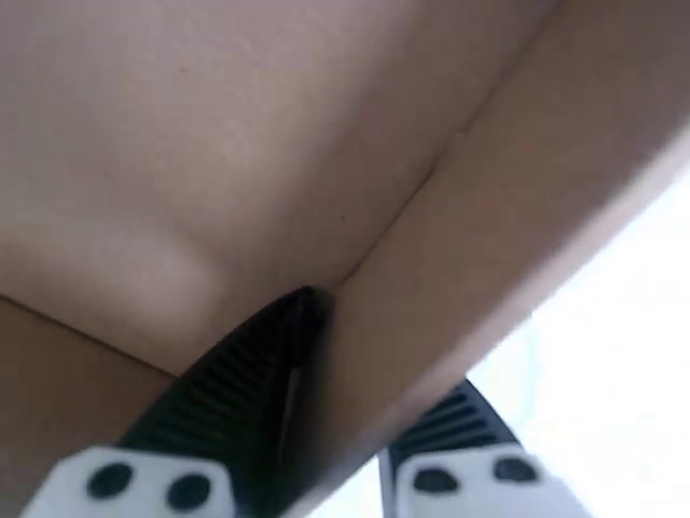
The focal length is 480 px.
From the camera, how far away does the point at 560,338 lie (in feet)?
0.506

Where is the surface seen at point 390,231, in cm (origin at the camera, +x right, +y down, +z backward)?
(1.0, -0.7, -12.9)

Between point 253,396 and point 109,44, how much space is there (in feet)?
0.282

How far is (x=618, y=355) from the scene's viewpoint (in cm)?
15.7

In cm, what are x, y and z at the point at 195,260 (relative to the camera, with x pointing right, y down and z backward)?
(-4.6, 0.0, -14.1)

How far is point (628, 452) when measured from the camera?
6.99 inches

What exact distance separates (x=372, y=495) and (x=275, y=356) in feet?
0.342

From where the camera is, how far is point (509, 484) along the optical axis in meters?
0.076

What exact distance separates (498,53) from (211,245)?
0.089 m

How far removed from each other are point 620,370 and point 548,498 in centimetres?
10.5

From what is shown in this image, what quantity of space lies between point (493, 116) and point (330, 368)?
0.067 m

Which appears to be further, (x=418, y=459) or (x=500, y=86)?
(x=500, y=86)

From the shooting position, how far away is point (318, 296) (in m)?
0.142

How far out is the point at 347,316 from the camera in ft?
0.401

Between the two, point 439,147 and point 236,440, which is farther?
point 439,147

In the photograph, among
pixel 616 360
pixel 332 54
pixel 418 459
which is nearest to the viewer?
pixel 418 459

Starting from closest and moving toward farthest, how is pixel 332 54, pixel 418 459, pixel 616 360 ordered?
pixel 418 459
pixel 332 54
pixel 616 360

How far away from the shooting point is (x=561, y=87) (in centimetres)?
8.4

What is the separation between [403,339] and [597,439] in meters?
0.129

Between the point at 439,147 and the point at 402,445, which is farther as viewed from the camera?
the point at 439,147

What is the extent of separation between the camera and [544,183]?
0.240 feet

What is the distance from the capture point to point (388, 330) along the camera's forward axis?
0.310ft

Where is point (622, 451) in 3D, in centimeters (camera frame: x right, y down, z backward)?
(9.8, 7.0, -17.7)
